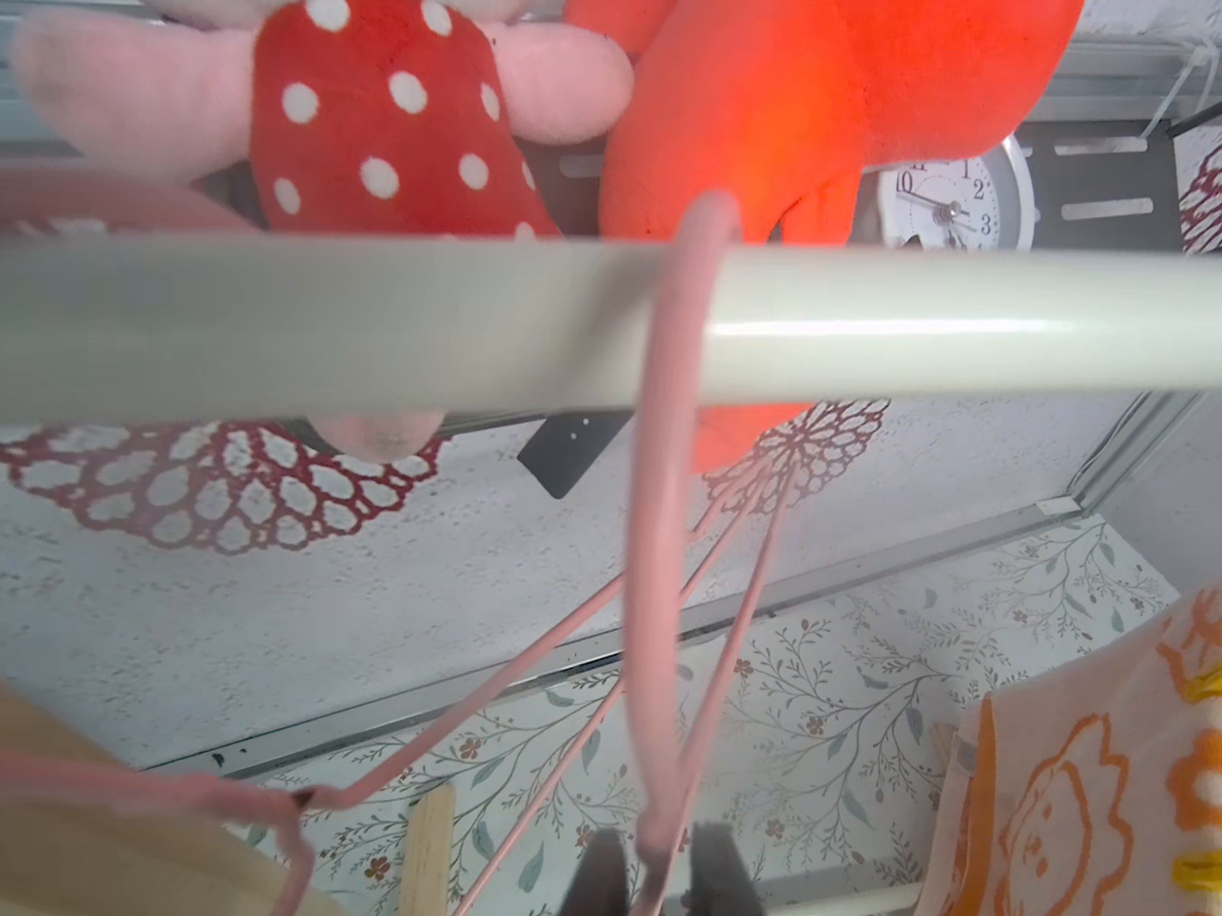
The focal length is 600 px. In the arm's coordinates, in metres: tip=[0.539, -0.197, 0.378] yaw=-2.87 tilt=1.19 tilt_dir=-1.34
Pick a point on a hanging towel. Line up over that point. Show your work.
Hanging towel: pixel (1062, 870)
Spot straight below the gripper: (674, 856)
Error right in the image ≈ 0.245 m
Error up in the image ≈ 0.059 m (as if seen from straight overhead; perspective puts the point's pixel below the landing spot)
Image right, in the arm's axes = (cos(yaw), sin(yaw)) = (cos(-2.87), sin(-2.87)) = (-0.963, -0.268)
Image up, in the arm's axes = (-sin(yaw), cos(yaw)) = (0.268, -0.963)
Move = error right * image right + error up * image up = 0.245 * (-0.963, -0.268) + 0.059 * (0.268, -0.963) = (-0.220, -0.122) m
Goal = tip + move = (0.539, -0.197) + (-0.220, -0.122) = (0.319, -0.319) m
Distance to move = sqrt((-0.220)^2 + (-0.122)^2) = 0.252 m
Already lined up (within 0.02 m)? 0.252 >= 0.02, so no
